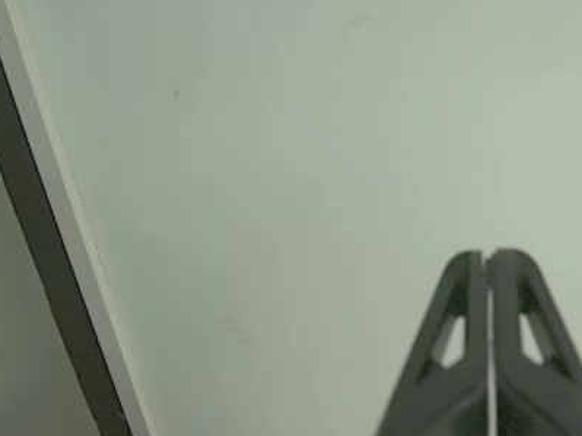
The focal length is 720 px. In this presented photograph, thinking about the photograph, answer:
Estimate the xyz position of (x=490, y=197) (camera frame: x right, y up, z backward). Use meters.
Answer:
(0.195, 0.021, -0.681)

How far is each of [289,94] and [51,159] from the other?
253mm

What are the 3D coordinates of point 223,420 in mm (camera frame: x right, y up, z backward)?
(-78, -250, -929)

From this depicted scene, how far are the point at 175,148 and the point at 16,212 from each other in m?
0.20

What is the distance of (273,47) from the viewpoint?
663mm

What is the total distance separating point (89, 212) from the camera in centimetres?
81.2

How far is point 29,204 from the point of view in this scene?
2.676 feet

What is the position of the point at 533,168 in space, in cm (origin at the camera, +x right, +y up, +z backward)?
(22.9, 4.9, -65.4)

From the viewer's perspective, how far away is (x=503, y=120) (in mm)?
637

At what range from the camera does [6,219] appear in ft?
2.69

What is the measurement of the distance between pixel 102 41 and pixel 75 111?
0.08 m

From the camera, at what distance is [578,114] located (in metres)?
0.61

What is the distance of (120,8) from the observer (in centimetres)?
68.4

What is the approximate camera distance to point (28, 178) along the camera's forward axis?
79.7 centimetres

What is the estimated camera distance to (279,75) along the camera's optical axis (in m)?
0.68
